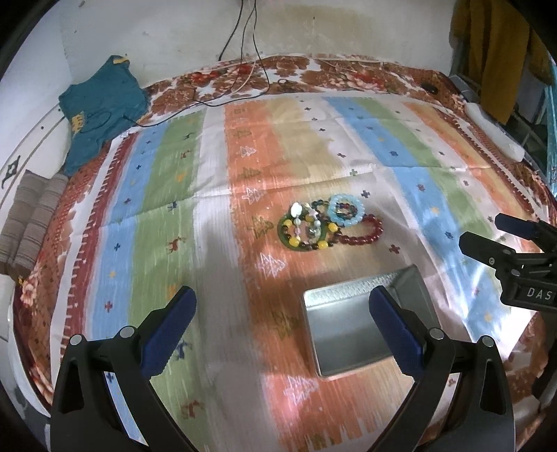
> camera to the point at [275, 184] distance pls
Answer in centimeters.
37.6 cm
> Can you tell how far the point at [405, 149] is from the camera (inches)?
17.6 in
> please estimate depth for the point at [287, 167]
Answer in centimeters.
40.0 cm
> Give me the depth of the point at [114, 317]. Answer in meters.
0.230 m
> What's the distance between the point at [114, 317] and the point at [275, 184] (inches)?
14.0 in
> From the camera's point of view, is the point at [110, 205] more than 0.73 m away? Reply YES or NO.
NO
